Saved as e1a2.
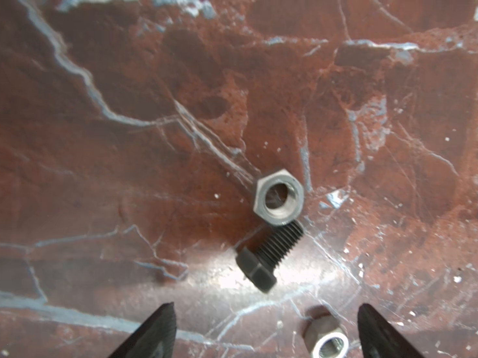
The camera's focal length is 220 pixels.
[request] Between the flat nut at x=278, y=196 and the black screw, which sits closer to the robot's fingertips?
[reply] The black screw
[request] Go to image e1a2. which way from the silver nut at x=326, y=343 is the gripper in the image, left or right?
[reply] Left
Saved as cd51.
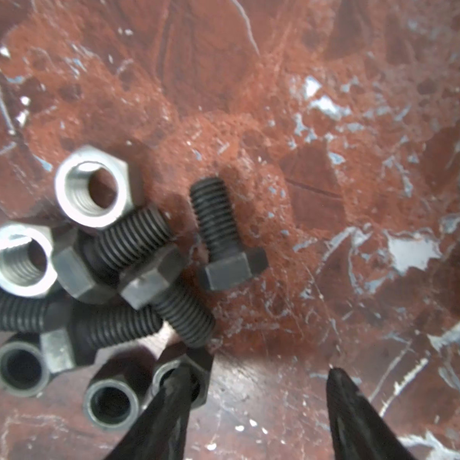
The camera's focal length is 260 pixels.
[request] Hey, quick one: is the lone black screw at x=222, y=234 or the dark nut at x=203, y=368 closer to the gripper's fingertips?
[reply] The dark nut
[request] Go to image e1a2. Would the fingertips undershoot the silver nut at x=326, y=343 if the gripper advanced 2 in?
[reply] No
